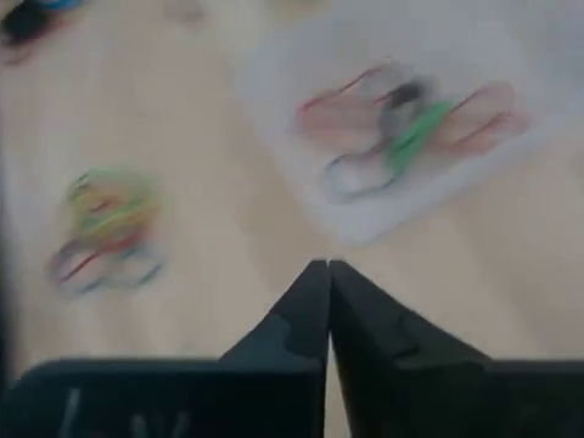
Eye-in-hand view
Tell me how far into the scene the spot at pixel (x=214, y=183) sits, measured from the camera. (Unit: centimeters) Round it.
Answer: 31 cm.
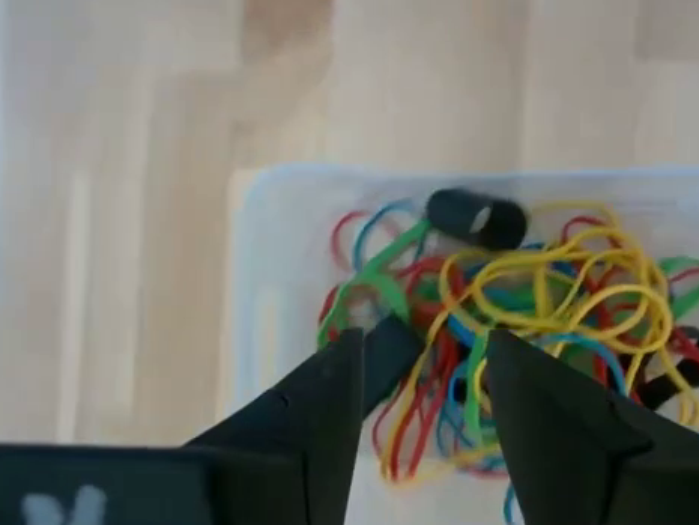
Tell me how far into the scene the spot at pixel (x=17, y=75) sits, measured from the camera. (Unit: centimeters) Round it.
Answer: 27 cm.
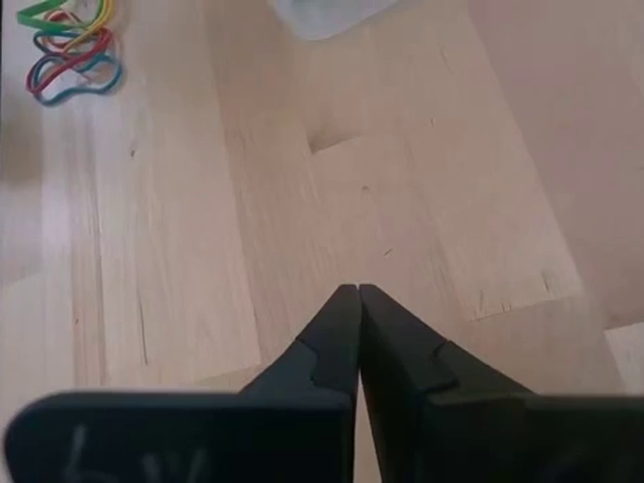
Tell me how far into the scene the spot at pixel (x=267, y=48) sits, measured from the camera. (Unit: centimeters) Round it.
Answer: 25 cm.
